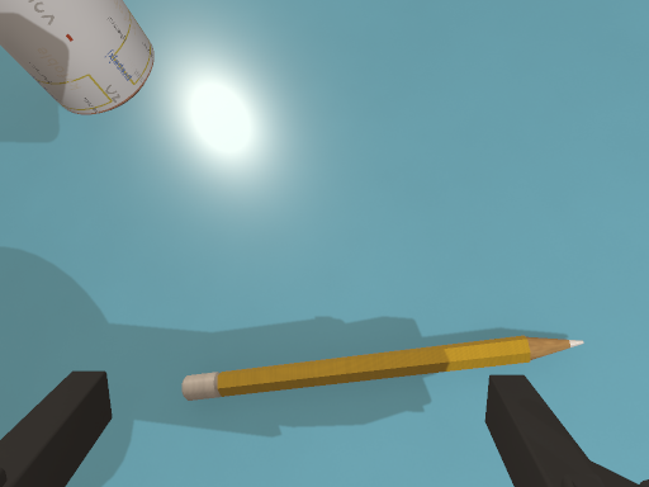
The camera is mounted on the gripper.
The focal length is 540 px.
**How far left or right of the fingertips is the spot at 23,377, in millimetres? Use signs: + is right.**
-110

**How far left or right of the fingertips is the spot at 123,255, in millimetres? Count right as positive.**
-77

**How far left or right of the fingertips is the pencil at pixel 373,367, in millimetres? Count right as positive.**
22

